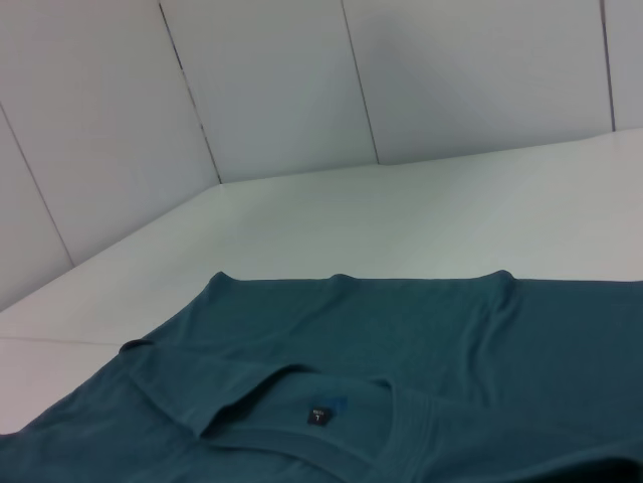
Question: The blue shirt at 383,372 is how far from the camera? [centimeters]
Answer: 49.9

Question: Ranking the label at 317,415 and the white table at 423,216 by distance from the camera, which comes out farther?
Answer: white table

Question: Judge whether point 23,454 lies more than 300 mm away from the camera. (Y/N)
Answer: Y

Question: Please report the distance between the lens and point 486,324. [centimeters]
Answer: 52.6

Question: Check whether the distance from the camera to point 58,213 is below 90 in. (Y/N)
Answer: Y

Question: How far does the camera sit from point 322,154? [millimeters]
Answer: 1169

